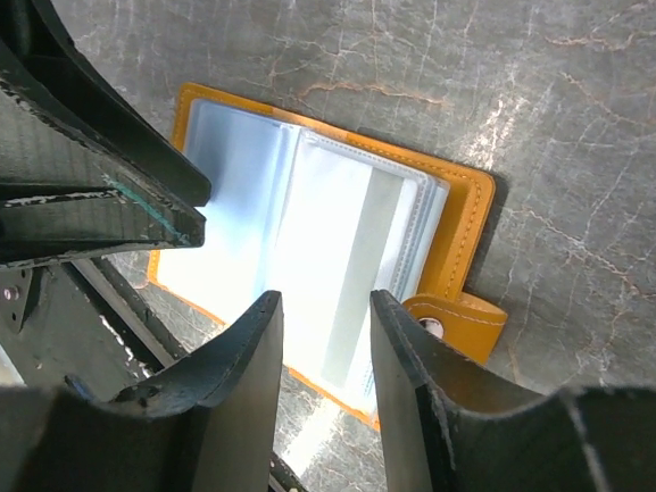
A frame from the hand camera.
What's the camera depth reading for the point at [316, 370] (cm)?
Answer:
19.7 cm
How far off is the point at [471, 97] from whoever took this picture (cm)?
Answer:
16.1 cm
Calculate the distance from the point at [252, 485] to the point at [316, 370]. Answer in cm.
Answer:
10.7 cm
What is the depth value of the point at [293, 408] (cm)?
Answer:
22.3 cm
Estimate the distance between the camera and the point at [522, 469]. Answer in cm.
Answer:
4.1 cm
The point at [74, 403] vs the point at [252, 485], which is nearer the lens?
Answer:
The point at [74, 403]
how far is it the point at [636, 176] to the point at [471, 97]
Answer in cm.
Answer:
5.5 cm
